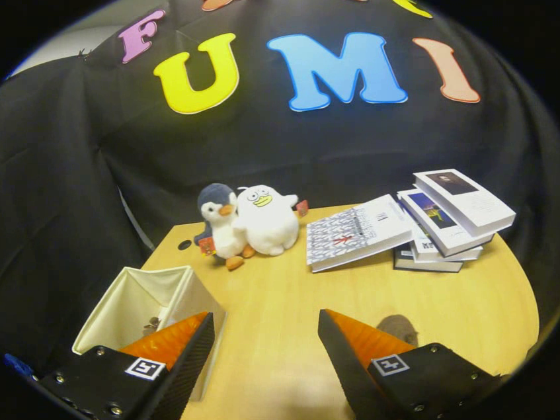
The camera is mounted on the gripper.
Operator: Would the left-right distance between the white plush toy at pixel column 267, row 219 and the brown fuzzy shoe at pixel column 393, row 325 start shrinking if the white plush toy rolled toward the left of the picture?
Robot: no
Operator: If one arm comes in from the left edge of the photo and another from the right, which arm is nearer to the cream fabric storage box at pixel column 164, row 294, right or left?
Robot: left
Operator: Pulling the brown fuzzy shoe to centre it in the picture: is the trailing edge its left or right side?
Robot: right
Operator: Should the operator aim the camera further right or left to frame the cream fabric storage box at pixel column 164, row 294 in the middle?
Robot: left
